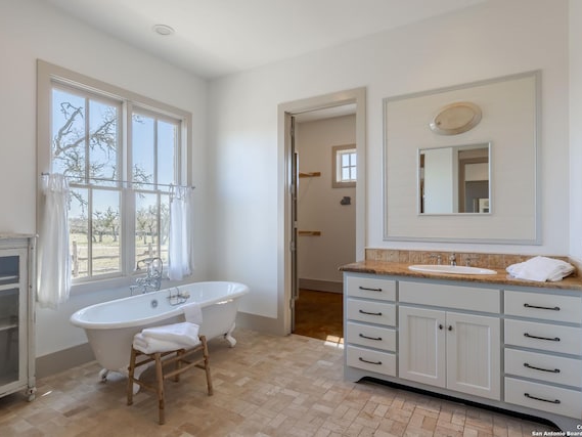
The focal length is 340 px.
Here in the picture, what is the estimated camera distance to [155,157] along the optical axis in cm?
374

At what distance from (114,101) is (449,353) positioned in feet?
11.8

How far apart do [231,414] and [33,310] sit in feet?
5.14

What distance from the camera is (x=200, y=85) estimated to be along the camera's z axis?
419 cm

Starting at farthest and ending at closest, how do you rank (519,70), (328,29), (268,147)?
(268,147)
(328,29)
(519,70)

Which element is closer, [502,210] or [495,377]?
[495,377]

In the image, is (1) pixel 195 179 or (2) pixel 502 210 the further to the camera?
(1) pixel 195 179

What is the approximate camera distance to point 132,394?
238 centimetres

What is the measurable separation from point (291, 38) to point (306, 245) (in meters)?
3.61

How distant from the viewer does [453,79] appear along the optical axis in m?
2.78

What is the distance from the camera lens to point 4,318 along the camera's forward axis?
2384 mm

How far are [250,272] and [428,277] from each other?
2.17m

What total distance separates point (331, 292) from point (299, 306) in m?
1.02

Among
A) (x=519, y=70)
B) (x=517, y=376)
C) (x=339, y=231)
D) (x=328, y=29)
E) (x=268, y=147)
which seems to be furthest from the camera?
(x=339, y=231)

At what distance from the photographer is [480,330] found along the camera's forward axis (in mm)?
2186

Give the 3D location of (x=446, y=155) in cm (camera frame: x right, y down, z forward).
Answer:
(128, -52, 281)

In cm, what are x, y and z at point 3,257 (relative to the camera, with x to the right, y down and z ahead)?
(-195, 26, 234)

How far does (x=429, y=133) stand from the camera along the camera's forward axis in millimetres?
2872

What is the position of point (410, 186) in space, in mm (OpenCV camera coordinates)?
(1033, -274, 2952)

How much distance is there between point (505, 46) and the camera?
8.52ft

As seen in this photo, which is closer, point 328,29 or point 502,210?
point 502,210

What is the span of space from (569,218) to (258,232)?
2.77 metres

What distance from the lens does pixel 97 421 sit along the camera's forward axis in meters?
2.16
